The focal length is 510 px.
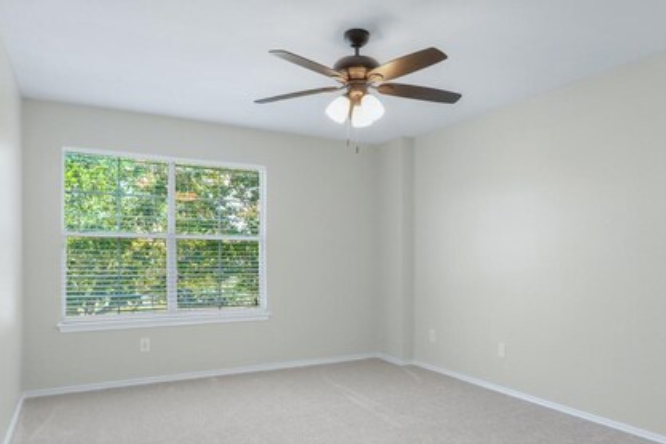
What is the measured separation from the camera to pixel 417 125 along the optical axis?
16.8 feet

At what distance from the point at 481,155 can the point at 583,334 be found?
187cm

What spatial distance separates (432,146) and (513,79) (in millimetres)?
1620

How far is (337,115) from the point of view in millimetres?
3042

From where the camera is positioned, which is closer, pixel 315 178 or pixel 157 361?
pixel 157 361

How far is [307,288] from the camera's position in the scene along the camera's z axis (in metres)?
5.51

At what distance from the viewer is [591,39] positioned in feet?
10.2

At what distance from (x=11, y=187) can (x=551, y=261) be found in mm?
4024

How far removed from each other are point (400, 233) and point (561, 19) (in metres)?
3.01

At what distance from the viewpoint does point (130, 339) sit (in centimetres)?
467

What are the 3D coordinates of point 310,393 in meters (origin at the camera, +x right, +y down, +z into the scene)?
(-0.19, 1.48, 4.31)

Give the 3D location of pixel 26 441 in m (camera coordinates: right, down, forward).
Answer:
(-1.94, 1.40, 3.25)

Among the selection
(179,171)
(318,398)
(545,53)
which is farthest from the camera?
(179,171)

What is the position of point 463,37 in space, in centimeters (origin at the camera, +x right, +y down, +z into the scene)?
(81, -112, 314)

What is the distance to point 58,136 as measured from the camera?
4541 millimetres

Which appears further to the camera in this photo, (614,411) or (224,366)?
(224,366)

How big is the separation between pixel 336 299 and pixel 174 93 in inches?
107

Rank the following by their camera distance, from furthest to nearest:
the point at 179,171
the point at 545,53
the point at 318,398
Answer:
the point at 179,171, the point at 318,398, the point at 545,53

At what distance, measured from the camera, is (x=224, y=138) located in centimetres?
521

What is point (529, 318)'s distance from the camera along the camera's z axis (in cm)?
412

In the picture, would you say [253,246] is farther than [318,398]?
Yes

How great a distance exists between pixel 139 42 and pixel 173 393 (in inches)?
110

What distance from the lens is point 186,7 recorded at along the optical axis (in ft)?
9.37
